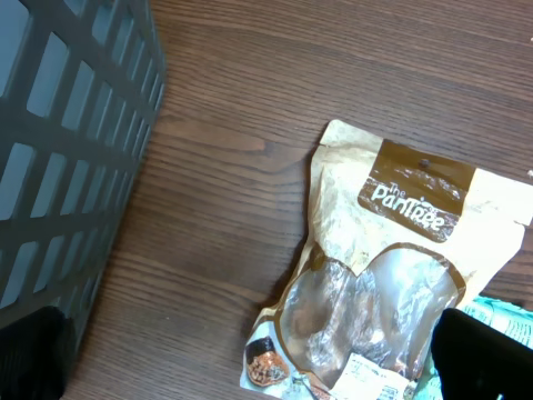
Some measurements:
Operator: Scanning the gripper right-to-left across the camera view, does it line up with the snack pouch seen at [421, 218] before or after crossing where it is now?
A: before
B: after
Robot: A
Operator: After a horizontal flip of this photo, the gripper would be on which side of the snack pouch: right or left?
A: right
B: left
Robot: A
